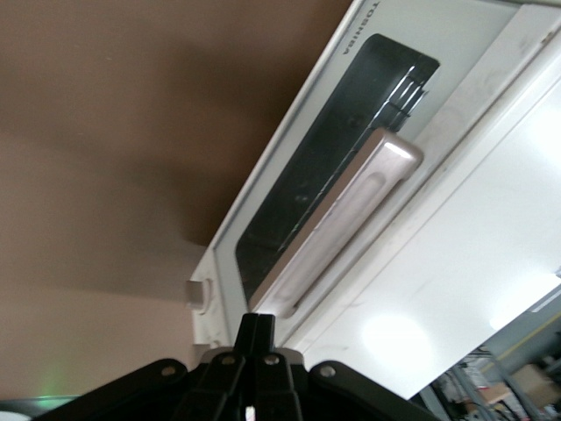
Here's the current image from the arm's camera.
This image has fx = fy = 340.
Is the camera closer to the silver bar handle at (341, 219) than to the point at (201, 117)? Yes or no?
yes

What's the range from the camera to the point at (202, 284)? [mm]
Estimated at 360 millimetres.

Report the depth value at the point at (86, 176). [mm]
Its depth is about 320 millimetres.

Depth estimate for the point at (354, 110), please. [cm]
Around 23.5 centimetres.

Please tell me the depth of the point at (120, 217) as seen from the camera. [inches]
I'd estimate 14.1 inches.

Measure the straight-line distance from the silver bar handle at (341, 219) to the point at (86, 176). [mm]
It comes to 263 millimetres.

